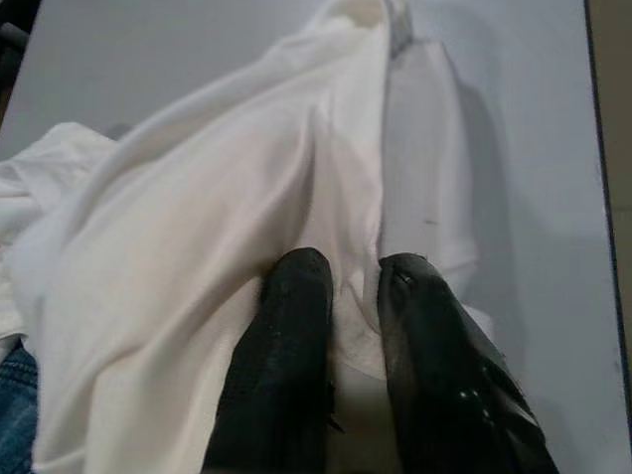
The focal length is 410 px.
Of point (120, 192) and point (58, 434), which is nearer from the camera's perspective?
point (58, 434)

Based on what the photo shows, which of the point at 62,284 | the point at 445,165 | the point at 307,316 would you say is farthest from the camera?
the point at 445,165

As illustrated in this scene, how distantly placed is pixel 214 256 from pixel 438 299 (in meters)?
0.05

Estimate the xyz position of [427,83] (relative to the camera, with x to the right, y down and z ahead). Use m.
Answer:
(0.042, -0.058, 0.151)

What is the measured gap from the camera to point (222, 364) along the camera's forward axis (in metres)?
0.08

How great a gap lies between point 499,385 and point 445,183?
0.08 metres

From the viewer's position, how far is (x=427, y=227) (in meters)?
0.12

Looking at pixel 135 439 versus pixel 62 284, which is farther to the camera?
pixel 62 284

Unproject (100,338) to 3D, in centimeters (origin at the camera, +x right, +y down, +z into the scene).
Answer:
(-4.5, 2.1, 8.3)

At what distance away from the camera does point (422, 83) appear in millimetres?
151

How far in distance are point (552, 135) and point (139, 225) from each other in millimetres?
130

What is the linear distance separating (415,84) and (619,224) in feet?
0.27

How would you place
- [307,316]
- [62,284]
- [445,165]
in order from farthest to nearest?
1. [445,165]
2. [62,284]
3. [307,316]

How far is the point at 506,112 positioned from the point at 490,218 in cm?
4.1

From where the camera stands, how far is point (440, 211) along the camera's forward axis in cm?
12.7

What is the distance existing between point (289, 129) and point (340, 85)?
3.1 centimetres

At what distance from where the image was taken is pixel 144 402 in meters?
0.08

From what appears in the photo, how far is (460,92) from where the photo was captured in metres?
0.15

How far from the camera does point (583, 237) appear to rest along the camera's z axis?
118 millimetres

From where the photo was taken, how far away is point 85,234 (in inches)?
4.23

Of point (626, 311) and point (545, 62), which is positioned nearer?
point (626, 311)

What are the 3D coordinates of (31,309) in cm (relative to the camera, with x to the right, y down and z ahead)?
(-7.8, 2.0, 10.9)

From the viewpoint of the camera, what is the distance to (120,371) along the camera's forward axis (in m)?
0.08
